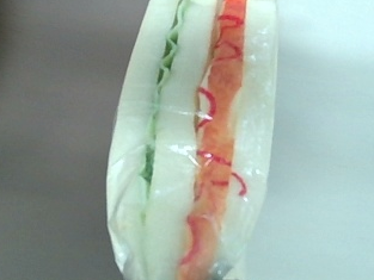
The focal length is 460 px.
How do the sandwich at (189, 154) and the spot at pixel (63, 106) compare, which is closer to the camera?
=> The sandwich at (189, 154).
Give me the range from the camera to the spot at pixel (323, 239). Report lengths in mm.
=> 353 millimeters.
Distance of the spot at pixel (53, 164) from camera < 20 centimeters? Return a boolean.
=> False
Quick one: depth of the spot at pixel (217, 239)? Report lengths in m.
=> 0.128 meters.
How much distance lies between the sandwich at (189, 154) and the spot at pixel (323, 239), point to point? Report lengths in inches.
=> 9.9 inches.
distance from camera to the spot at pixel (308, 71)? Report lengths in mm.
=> 306 millimeters.
